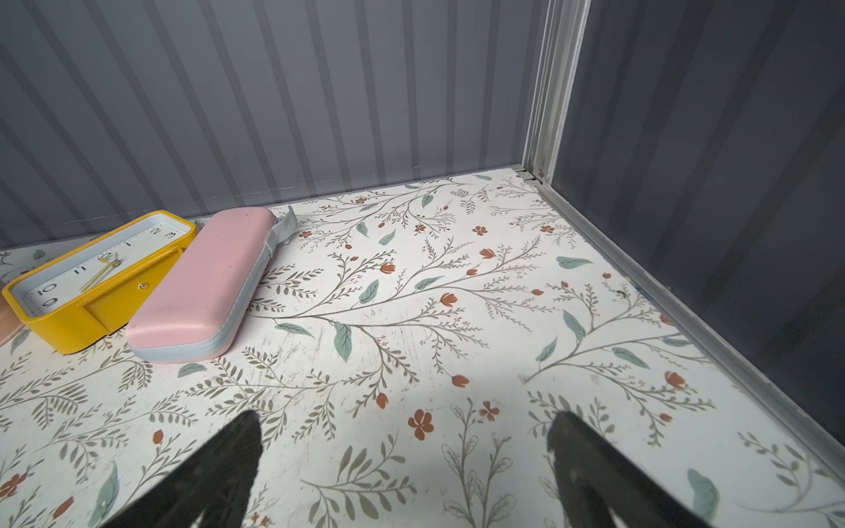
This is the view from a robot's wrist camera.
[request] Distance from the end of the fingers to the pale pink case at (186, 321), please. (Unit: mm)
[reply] 213 millimetres
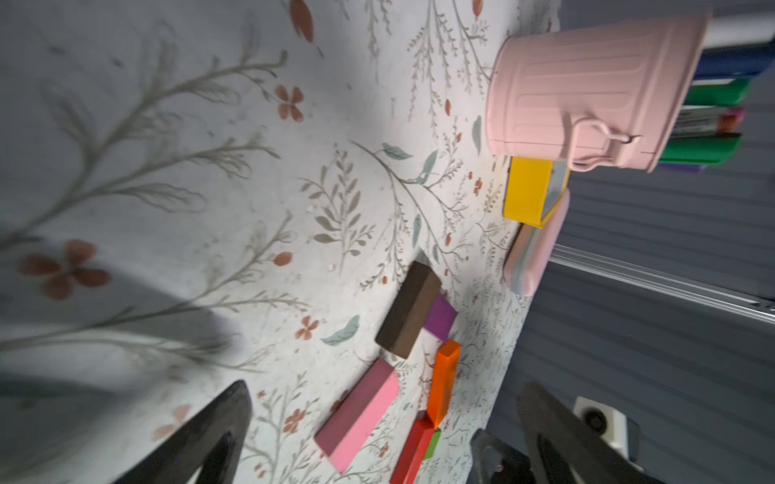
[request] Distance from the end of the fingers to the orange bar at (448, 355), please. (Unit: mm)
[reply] 196 millimetres
